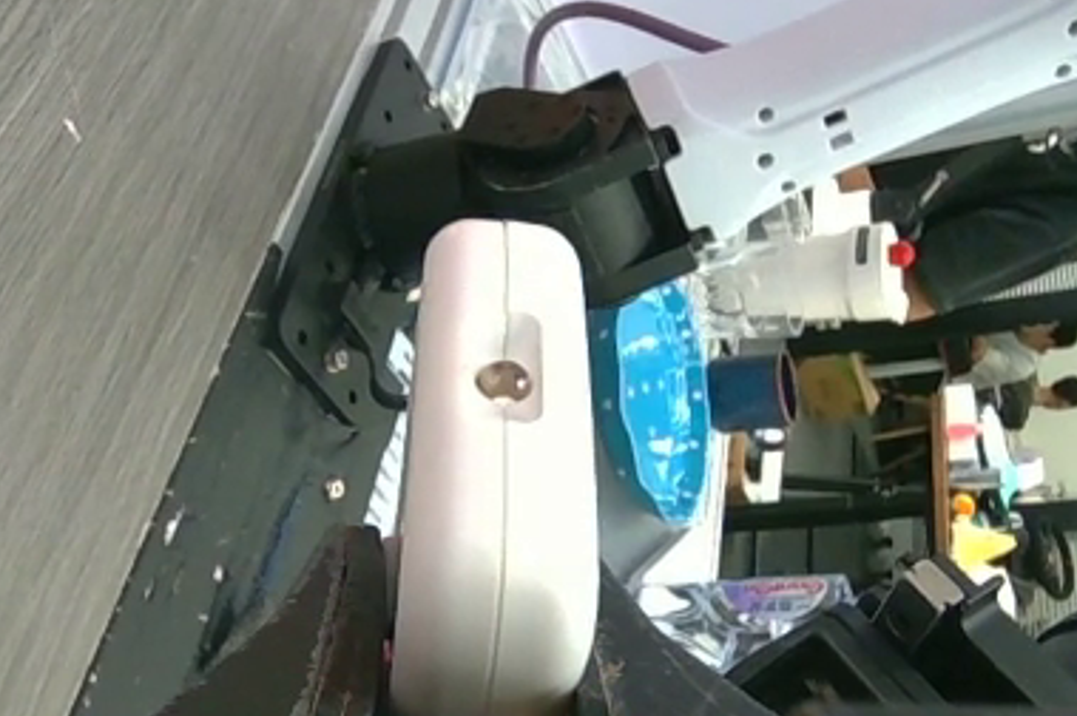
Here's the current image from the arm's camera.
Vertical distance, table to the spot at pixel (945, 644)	25.6 cm
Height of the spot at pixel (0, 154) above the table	0.0 cm
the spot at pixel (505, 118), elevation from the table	9.2 cm
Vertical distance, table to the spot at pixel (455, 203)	6.1 cm
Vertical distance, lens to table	28.0 cm
